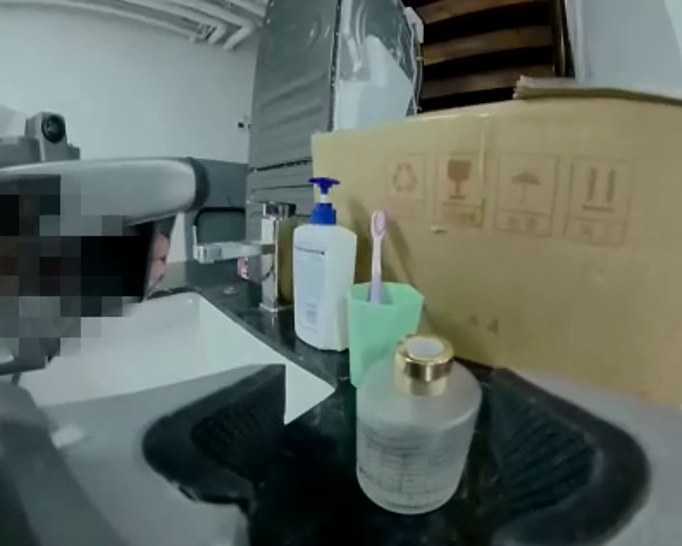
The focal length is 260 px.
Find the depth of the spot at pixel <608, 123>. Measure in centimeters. 11.0 centimeters
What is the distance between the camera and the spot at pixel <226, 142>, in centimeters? 216.7 centimeters
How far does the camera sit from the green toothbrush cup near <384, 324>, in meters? 0.209 meters
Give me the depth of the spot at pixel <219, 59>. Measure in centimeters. 187.8 centimeters
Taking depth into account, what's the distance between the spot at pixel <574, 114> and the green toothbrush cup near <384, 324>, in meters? 0.229 meters
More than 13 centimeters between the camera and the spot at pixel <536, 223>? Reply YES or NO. YES
